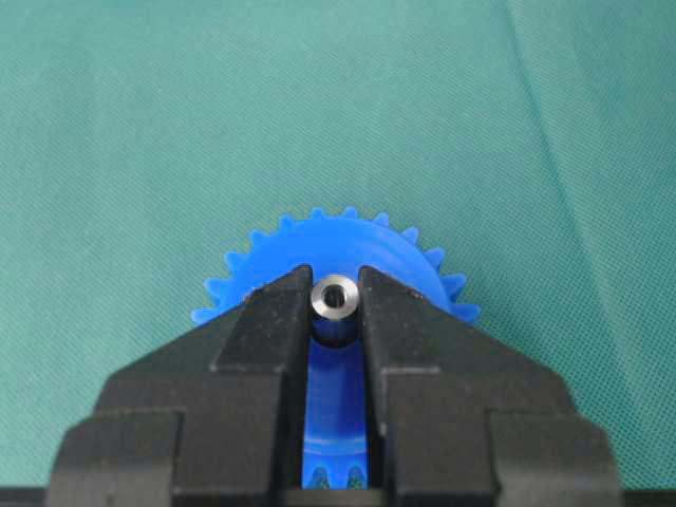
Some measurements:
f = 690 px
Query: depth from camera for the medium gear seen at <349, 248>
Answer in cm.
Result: 17.5cm.
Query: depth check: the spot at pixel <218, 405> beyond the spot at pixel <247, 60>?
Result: No.
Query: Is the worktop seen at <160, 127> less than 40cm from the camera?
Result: Yes.
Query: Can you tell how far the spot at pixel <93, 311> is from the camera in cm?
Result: 21.7cm.
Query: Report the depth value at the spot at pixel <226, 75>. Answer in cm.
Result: 25.1cm.
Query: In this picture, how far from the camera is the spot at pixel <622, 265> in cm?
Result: 22.1cm.
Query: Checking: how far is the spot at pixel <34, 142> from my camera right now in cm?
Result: 24.1cm.
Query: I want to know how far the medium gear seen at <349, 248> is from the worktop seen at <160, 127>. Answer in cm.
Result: 10.4cm.
